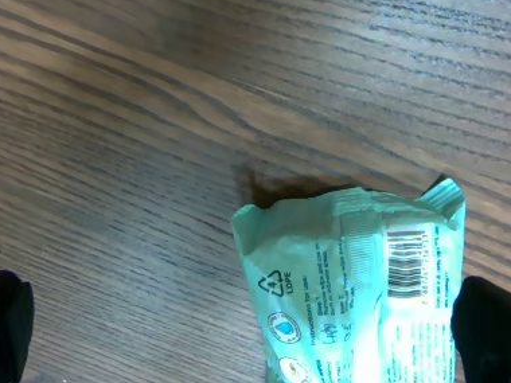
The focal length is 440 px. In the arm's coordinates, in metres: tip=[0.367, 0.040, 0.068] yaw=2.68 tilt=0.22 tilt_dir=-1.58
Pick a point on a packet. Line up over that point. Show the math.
Packet: at (350, 251)
Spot straight below the gripper: (251, 180)
Gap right in the picture ≈ 0.036 m
Gap up in the picture ≈ -0.019 m
Picture right, in the arm's axes = (cos(yaw), sin(yaw)) = (cos(2.68), sin(2.68)) = (-0.895, 0.445)
Picture up, in the arm's axes = (-sin(yaw), cos(yaw)) = (-0.445, -0.895)
Move = gap right × picture right + gap up × picture up = 0.036 × (-0.895, 0.445) + (-0.019) × (-0.445, -0.895) = (-0.024, 0.033) m
New position = tip + move = (0.367, 0.040) + (-0.024, 0.033) = (0.343, 0.073) m
Length of the move = √((-0.024)² + 0.033²) = 0.041 m
Lined up before the move (within 0.02 m)? 0.041 ≥ 0.02, so no
